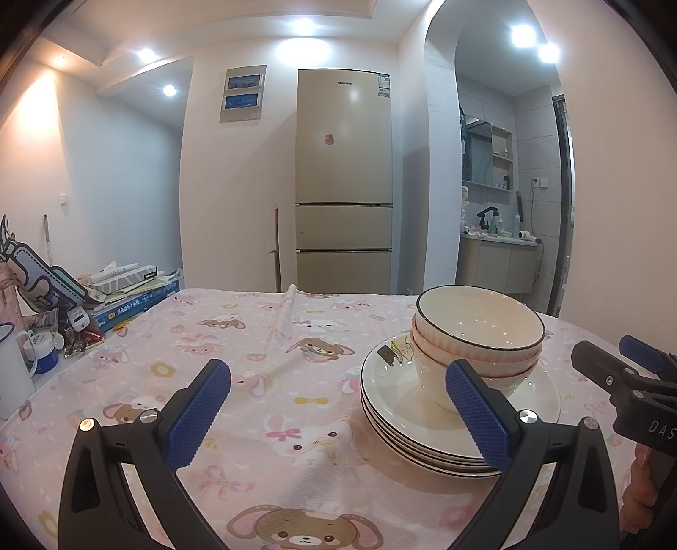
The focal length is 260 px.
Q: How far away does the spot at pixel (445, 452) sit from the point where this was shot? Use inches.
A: The z-distance from the camera to the spot at pixel (445, 452) is 5.1 inches.
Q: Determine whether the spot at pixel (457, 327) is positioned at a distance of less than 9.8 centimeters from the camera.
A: no
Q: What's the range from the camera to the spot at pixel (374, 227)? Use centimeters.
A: The distance from the camera to the spot at pixel (374, 227) is 136.0 centimeters.
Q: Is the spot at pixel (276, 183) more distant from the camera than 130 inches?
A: no
